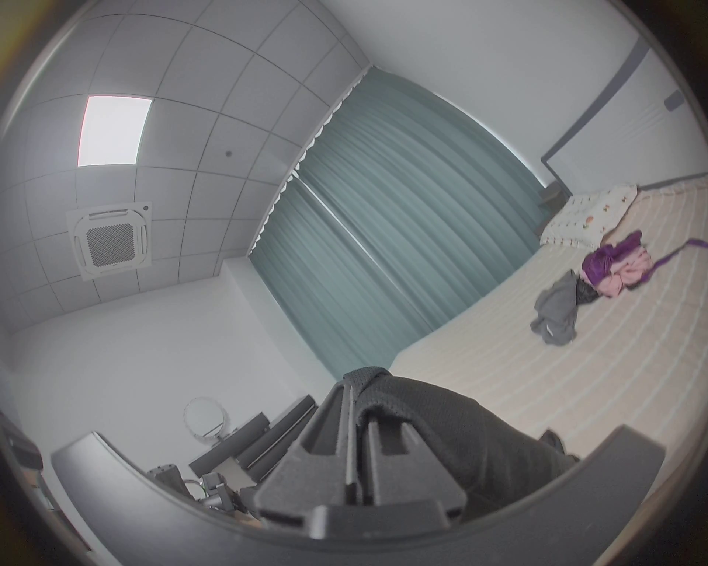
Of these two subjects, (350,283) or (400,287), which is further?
(350,283)

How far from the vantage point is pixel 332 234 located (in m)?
2.16

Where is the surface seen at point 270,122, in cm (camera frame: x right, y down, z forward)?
(-85.6, -165.3, 150.1)

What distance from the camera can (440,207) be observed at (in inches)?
61.87

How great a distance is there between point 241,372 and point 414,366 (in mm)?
2241

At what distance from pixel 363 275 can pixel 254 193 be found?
5.774 feet

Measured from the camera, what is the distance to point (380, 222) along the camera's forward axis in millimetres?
1871

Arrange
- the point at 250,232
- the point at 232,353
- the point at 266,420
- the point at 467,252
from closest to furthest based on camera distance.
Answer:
the point at 467,252 → the point at 266,420 → the point at 232,353 → the point at 250,232

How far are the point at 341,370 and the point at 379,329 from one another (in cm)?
92.5

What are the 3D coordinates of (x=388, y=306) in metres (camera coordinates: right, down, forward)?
(0.375, 0.241, 2.010)

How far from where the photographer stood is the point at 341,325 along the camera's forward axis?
237.5 cm

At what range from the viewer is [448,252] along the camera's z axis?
63.83 inches

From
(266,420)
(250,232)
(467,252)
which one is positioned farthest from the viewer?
(250,232)

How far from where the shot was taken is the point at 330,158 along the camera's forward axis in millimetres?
1974

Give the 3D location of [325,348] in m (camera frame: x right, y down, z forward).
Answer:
(-0.388, 0.915, 2.597)

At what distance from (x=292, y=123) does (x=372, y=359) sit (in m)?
2.90

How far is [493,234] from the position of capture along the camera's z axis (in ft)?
4.61

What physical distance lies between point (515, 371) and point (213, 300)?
3.40 meters

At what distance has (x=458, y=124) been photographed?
1299 millimetres

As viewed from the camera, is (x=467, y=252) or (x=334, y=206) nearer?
(x=467, y=252)

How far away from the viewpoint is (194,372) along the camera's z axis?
1786 millimetres

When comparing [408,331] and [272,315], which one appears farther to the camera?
[272,315]

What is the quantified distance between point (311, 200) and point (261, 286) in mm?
1582
